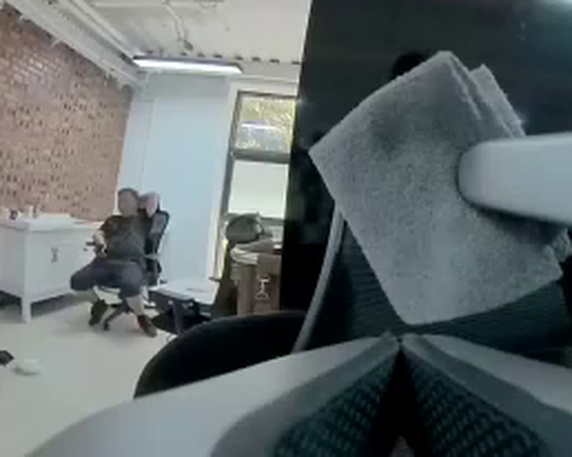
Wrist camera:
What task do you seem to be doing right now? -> Wiping a dark, shiny surface
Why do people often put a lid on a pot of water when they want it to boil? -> The lid traps heat and steam, so the water boils sooner.
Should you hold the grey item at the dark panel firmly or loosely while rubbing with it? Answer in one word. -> Firmly
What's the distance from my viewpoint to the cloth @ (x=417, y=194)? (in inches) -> 4.9 inches
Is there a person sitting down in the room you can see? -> Yes, in an office chair.
